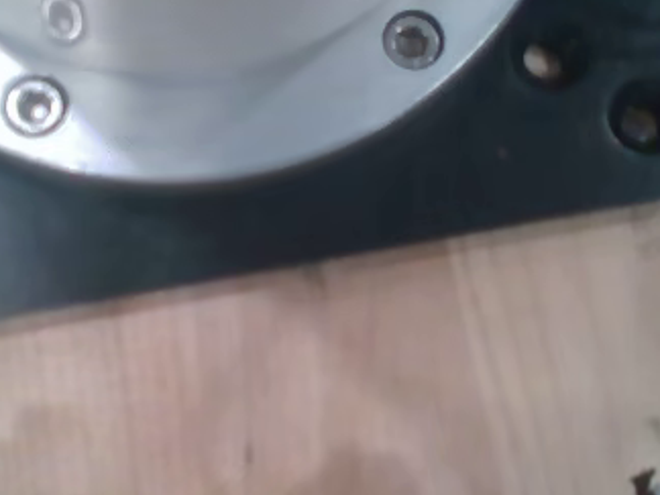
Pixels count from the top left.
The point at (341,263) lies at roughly 18.6 cm from the camera.
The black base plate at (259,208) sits 18.1 cm from the camera.
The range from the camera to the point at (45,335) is 18.2 cm.
